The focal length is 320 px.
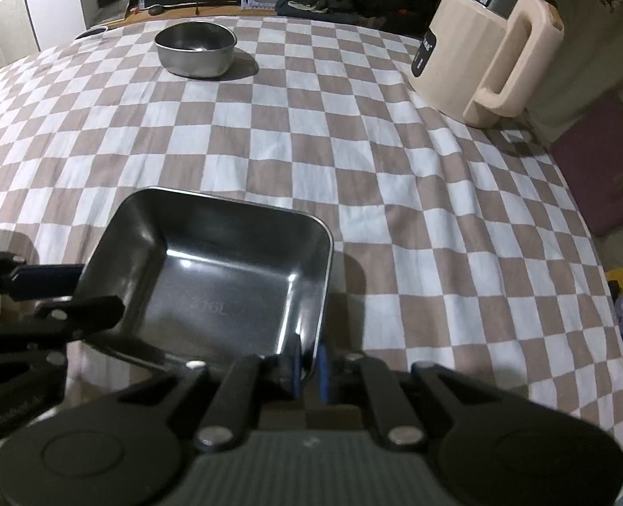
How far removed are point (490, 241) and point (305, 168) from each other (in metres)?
0.18

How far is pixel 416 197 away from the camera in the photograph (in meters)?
0.28

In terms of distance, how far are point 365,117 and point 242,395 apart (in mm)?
319

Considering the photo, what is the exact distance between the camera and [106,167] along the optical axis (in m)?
0.25

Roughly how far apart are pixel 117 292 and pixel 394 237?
205 millimetres

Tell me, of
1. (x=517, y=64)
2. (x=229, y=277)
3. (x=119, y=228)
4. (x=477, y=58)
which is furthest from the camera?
(x=477, y=58)

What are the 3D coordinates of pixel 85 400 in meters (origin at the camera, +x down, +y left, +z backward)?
(0.098, 0.154, -0.160)

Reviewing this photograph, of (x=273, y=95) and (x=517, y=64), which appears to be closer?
(x=517, y=64)

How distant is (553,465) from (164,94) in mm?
402

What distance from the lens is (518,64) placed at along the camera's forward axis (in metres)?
0.23

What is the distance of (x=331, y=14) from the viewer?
120.4 centimetres

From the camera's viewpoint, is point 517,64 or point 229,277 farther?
point 517,64

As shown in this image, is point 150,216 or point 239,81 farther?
point 239,81

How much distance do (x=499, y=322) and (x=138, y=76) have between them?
47.3 cm

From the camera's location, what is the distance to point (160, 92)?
30.4cm

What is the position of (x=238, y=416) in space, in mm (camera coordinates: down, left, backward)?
(35, 16, -61)

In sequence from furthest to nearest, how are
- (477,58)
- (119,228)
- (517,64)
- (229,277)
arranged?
(477,58), (517,64), (229,277), (119,228)

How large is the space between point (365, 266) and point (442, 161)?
0.16 m

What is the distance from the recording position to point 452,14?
0.876ft

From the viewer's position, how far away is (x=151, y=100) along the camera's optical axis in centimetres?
29.6

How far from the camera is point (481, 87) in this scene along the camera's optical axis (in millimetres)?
300

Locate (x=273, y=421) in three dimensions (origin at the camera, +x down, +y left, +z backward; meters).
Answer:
(0.105, 0.024, -0.179)

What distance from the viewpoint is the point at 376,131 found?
0.32m
